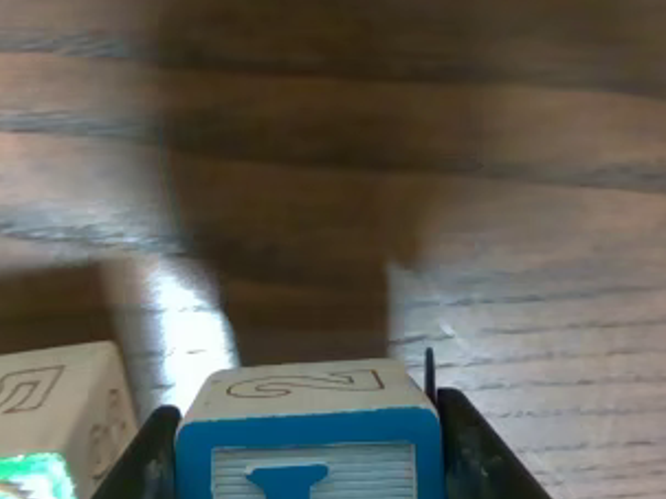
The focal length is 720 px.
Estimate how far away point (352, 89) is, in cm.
10.8
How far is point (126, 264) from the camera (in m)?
0.12
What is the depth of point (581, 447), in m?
0.12
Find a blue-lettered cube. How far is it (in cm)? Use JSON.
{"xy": [311, 478], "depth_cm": 8.0}
